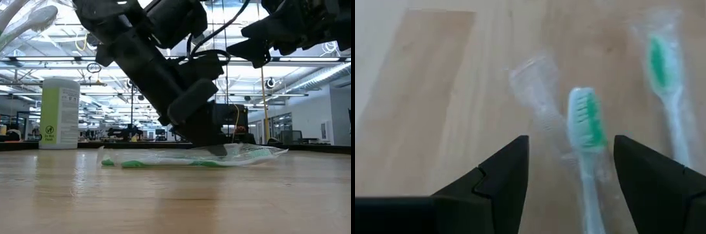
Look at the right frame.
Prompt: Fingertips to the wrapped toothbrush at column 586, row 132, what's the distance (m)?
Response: Distance is 0.014 m.

